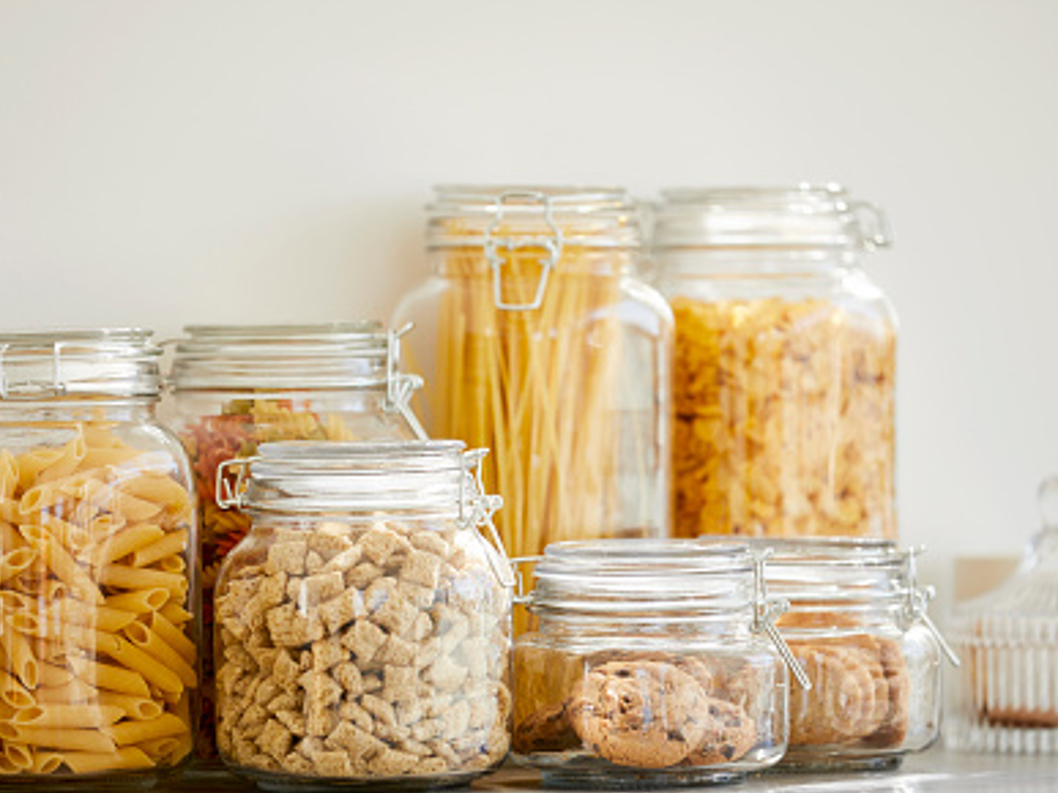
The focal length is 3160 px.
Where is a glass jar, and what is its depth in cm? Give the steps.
Position in the image: (45, 570)
Edges: (45, 788), (50, 334)
Size in the image = √((50 − 45)² + (788 − 334)²) = 454 px
True size ≈ 18.3 cm
Distance from the camera = focal length × true size / size in the image = 3160 × 18.3 / 454 = 127.4 cm
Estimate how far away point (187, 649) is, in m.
1.297
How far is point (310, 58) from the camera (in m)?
1.444
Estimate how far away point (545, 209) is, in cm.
140.5
